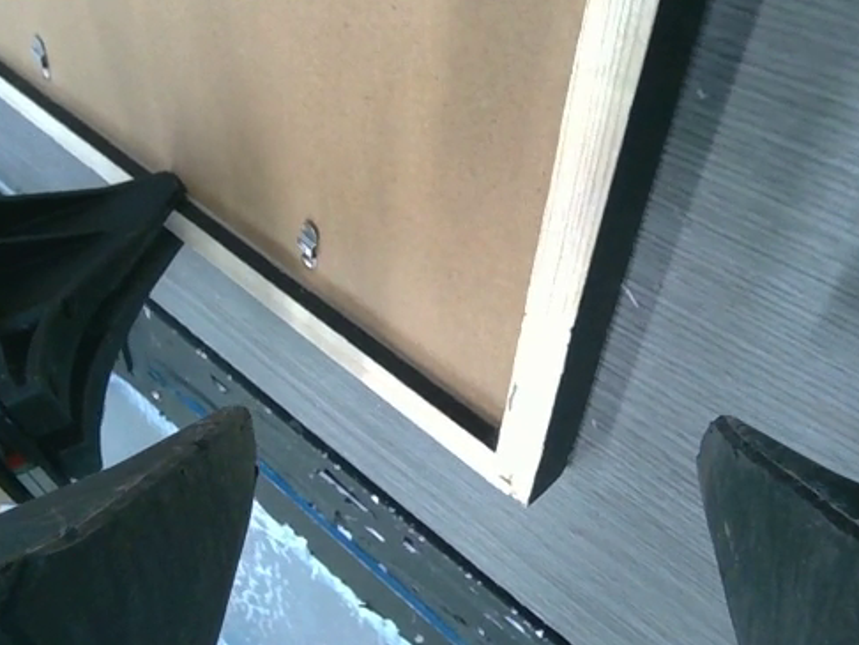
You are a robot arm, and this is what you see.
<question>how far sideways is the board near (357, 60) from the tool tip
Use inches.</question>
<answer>1.3 left</answer>
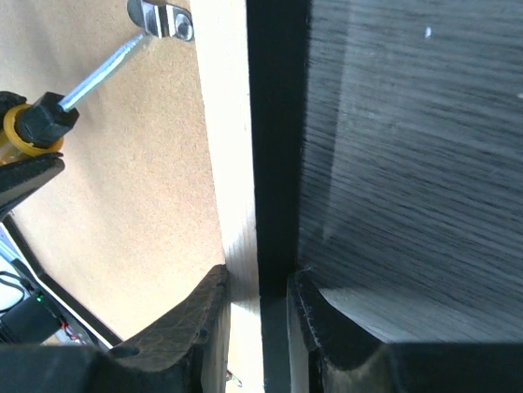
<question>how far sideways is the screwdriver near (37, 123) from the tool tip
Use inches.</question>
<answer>2.8 left</answer>
